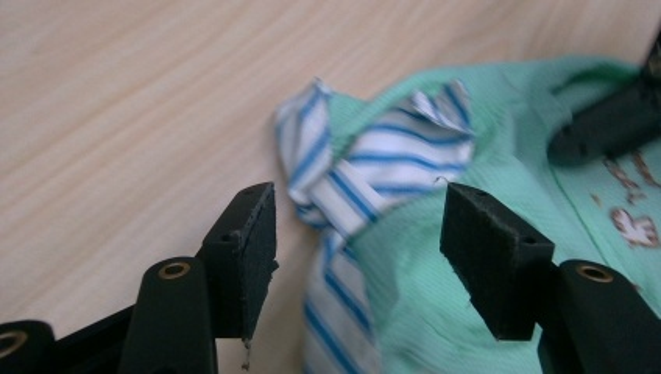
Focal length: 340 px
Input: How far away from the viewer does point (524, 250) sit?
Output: approximately 66 mm
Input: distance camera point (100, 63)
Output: approximately 171 mm
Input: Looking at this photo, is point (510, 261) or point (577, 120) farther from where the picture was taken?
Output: point (577, 120)
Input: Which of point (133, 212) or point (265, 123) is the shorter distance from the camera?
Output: point (133, 212)
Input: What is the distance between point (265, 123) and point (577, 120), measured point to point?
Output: approximately 142 mm
